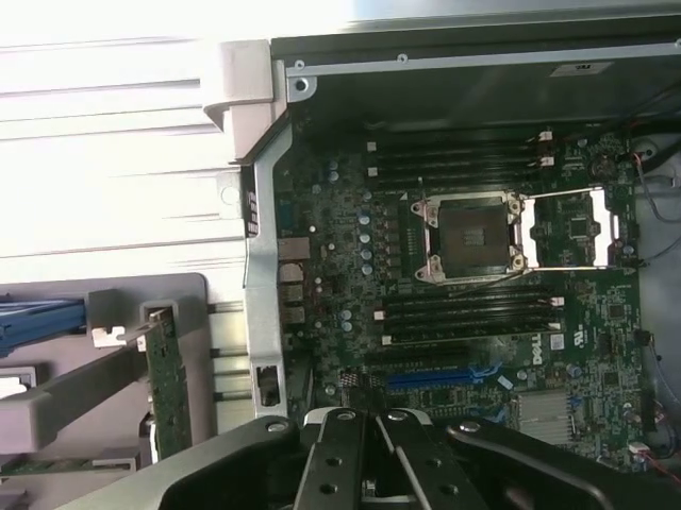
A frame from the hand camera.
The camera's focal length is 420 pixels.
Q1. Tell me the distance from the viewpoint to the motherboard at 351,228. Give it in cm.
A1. Looks like 35.0 cm.

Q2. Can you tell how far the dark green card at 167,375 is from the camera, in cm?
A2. Approximately 31.1 cm.

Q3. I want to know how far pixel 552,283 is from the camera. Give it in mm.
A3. It's roughly 355 mm from the lens.

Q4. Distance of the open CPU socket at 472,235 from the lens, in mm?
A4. Maybe 351 mm.

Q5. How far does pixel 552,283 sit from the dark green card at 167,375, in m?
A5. Straight line: 0.320 m.

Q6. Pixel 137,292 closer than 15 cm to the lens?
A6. nope

